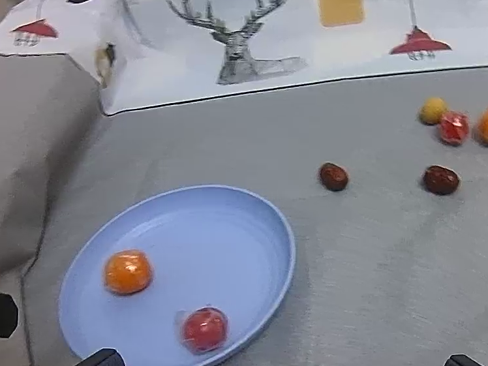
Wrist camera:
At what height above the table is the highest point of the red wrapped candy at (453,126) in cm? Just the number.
2.0
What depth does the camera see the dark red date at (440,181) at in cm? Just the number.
39.6
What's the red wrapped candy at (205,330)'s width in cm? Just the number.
3.3
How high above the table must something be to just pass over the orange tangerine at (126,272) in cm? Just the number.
3.4
